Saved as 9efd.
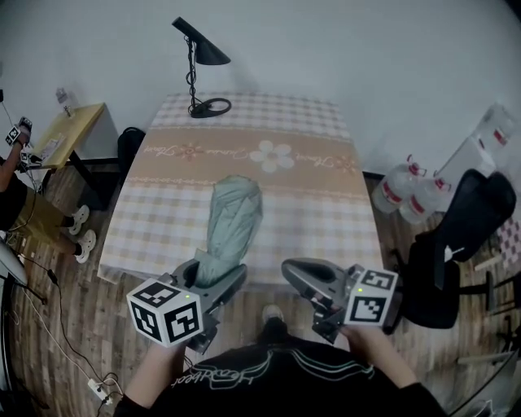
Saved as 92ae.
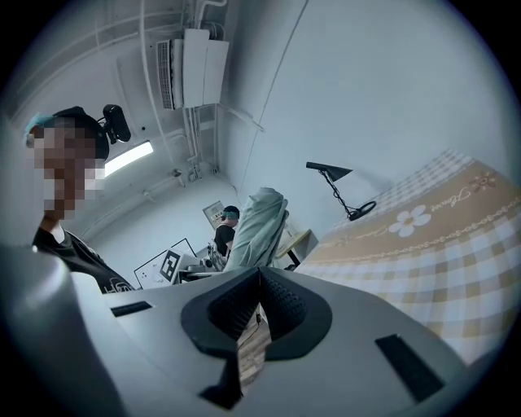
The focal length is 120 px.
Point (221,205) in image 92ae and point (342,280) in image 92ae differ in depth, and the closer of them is point (342,280) in image 92ae.
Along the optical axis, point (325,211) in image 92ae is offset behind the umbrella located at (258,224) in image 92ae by 110 cm.
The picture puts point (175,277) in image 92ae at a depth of 17 cm.
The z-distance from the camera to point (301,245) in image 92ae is 182 cm.
